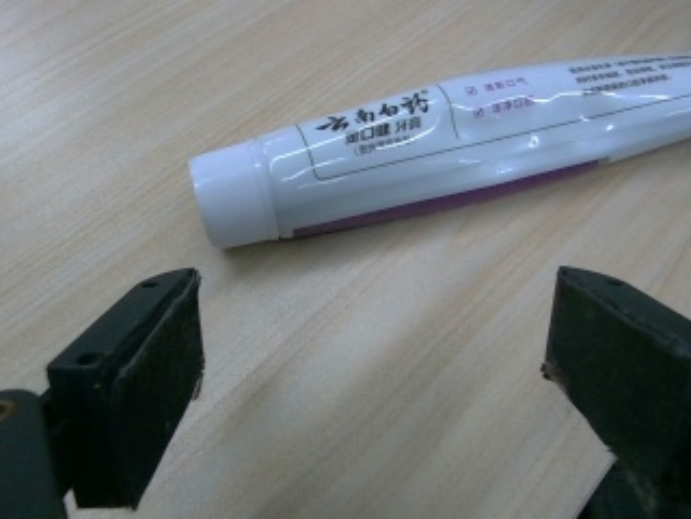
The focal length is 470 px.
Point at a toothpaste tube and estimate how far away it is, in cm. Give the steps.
Location: (484, 139)
Edge pixels: (480, 74), (505, 179)
Apparent size = √((505 − 480)² + (179 − 74)²) = 108 px
True size ≈ 3.2 cm
Depth = focal length × true size ÷ apparent size = 470 × 3.2 ÷ 108 = 13.9 cm
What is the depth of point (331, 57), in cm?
18.2
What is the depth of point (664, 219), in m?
0.150
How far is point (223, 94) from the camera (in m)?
0.172
